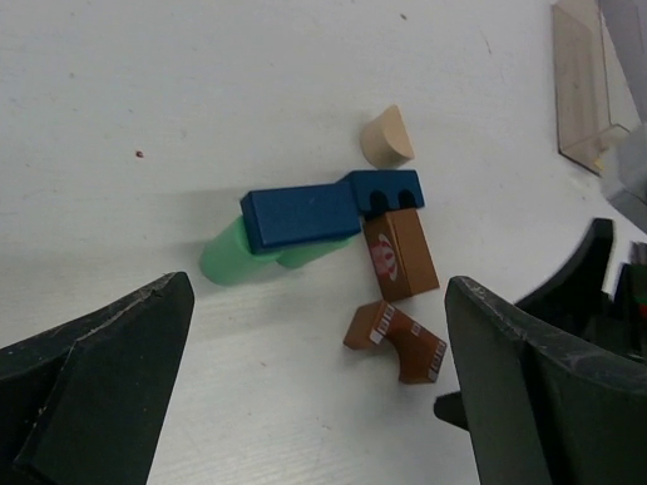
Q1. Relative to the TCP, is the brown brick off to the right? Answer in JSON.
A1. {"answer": true}

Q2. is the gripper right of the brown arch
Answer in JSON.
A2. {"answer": false}

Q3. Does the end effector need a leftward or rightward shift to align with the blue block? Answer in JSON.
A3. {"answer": "left"}

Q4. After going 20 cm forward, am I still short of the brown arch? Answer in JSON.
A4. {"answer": false}

